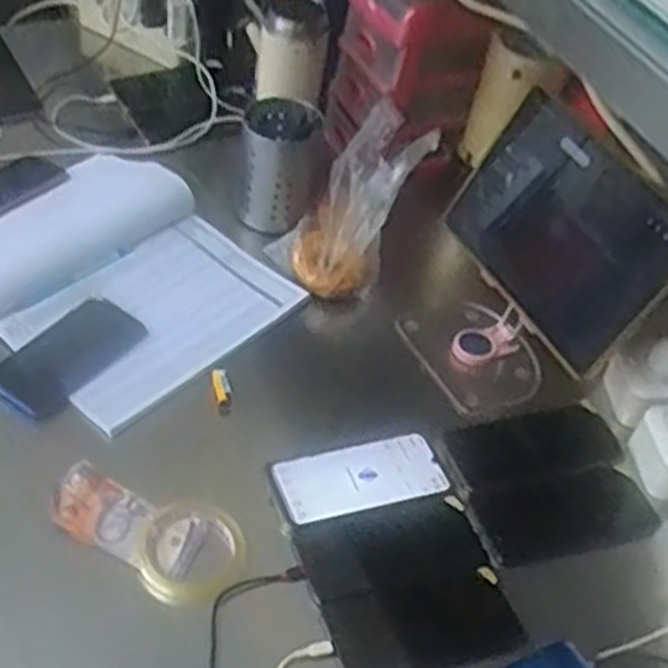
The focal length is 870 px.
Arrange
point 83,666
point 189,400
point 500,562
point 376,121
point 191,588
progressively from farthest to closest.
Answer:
point 376,121 > point 189,400 > point 500,562 > point 191,588 > point 83,666

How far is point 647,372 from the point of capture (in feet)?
3.001

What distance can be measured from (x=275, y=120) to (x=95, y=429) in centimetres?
43.9

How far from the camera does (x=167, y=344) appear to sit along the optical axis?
2.993 feet

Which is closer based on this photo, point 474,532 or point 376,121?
point 474,532

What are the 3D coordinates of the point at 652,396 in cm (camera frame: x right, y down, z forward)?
(30.6, 6.6, 89.9)

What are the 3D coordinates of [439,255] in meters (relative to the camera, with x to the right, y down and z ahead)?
(0.138, -0.100, 1.241)

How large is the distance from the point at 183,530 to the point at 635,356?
0.493 m

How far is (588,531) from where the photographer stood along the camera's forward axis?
90.3 centimetres

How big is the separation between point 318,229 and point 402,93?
0.203 metres

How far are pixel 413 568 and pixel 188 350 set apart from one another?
12.90 inches

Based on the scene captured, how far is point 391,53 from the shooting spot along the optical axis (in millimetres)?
1073

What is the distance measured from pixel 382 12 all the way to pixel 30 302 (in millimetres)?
539

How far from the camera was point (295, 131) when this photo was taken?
3.456 feet

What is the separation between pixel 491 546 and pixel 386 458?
127 mm

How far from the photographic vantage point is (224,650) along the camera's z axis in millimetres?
678

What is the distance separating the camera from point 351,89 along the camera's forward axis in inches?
47.00

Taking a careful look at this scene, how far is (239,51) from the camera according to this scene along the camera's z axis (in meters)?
1.299

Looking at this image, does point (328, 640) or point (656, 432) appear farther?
point (656, 432)

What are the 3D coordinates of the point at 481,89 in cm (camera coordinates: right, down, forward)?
(17.3, -28.9, 115.4)

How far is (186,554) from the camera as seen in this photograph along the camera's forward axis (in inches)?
28.95

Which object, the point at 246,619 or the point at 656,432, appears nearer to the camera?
the point at 246,619

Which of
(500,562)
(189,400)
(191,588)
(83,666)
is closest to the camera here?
(83,666)
